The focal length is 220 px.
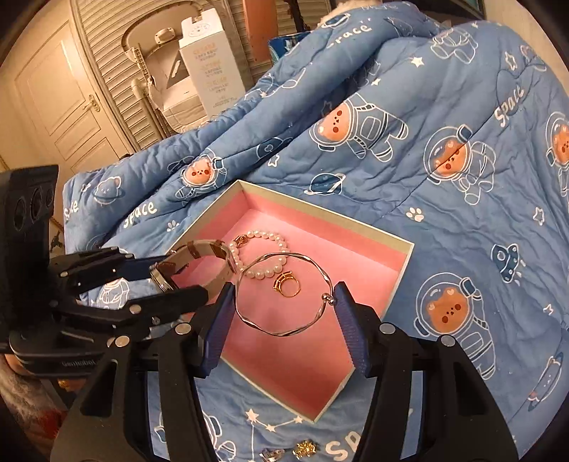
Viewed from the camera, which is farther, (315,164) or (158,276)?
(315,164)

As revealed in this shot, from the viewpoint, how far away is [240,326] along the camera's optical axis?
191mm

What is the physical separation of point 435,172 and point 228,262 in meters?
0.24

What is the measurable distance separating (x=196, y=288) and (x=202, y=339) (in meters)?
0.06

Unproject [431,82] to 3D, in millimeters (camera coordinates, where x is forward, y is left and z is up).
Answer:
(146, -150, 150)

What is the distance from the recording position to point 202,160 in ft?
0.95

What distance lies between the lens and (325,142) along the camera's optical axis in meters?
0.24

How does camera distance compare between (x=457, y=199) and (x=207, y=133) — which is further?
(x=207, y=133)

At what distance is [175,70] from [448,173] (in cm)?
60.5

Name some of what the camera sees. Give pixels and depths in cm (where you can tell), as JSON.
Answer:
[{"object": "door", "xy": [60, 107]}, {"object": "watch", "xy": [199, 256], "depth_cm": 17.2}, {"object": "thin silver bangle", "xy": [285, 331]}, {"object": "tall white carton", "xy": [210, 68], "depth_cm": 38.5}, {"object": "pearl bracelet", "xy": [265, 235]}, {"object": "gold ring", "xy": [286, 286]}]

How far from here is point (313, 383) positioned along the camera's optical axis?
0.15m

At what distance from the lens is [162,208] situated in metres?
0.28

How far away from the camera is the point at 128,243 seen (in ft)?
0.86

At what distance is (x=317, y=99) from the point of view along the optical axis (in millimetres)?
245

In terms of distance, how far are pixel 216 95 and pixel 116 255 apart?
460 millimetres

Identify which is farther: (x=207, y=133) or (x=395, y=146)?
(x=207, y=133)

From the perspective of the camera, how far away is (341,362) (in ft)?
0.50

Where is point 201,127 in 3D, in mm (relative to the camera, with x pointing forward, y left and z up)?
(303, 130, 162)
